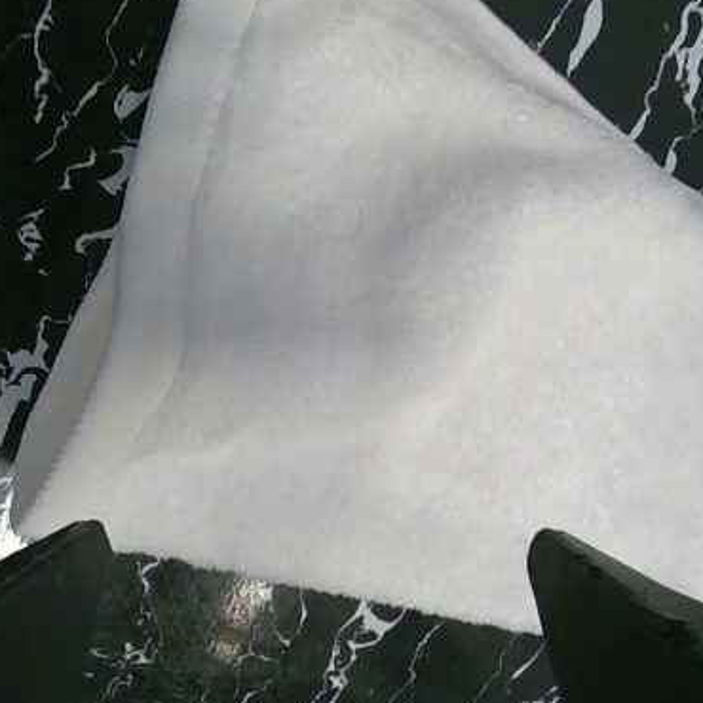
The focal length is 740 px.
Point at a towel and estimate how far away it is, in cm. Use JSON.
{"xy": [477, 310], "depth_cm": 23.9}
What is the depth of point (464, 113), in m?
0.225
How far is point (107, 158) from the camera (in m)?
0.199
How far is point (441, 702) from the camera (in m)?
0.345
